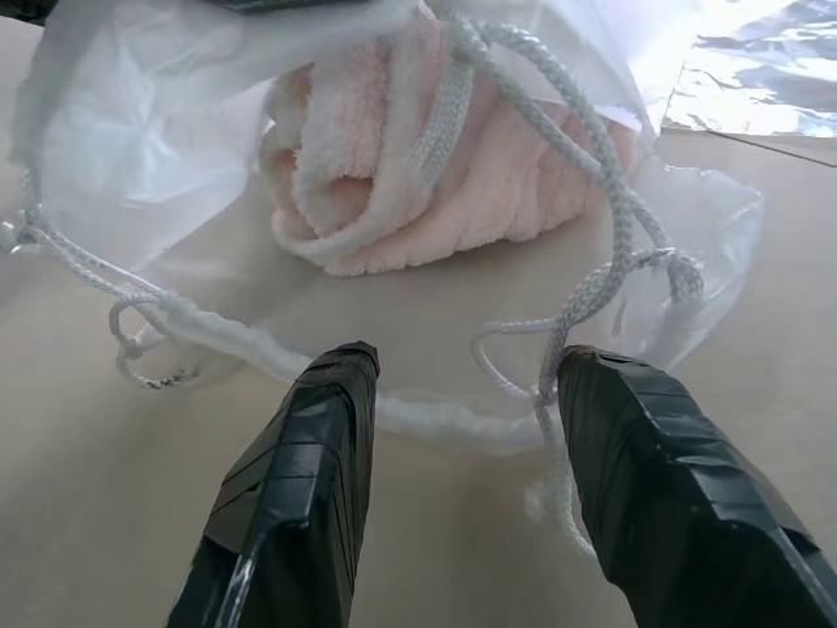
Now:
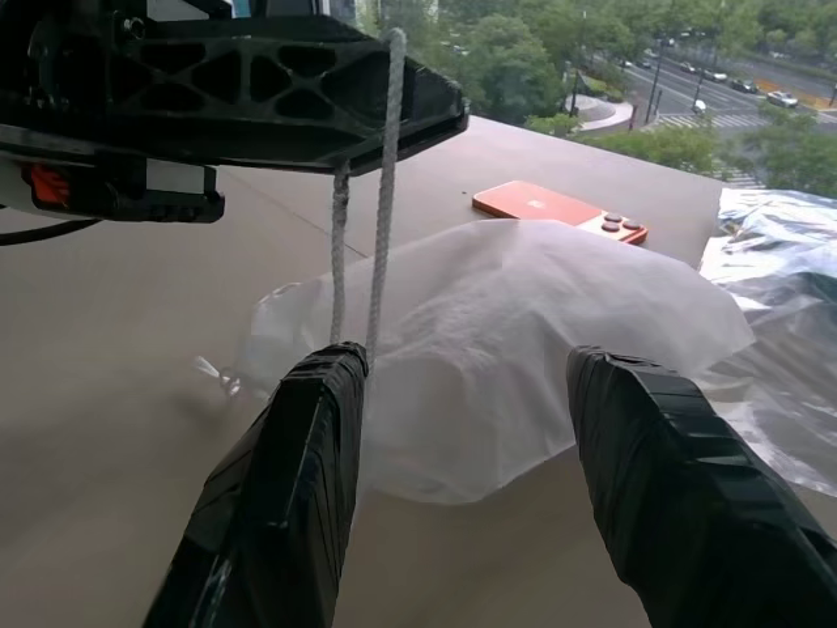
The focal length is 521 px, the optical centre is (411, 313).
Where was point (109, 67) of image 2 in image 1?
out of view
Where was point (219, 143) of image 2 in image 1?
moved
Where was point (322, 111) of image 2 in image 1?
moved
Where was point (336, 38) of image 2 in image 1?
moved
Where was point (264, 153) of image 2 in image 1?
moved
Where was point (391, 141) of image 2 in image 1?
moved
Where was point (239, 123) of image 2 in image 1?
moved
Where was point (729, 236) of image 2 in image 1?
out of view
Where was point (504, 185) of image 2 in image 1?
out of view
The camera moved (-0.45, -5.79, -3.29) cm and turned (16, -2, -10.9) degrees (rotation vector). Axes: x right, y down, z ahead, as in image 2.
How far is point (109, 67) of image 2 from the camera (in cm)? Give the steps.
Match in image 1: out of view, so can't triangulate
Estimated depth ≈ 10.0 cm
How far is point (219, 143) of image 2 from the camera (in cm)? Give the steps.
Match in image 1: it moved, so can't triangulate
Estimated depth ≈ 10.4 cm
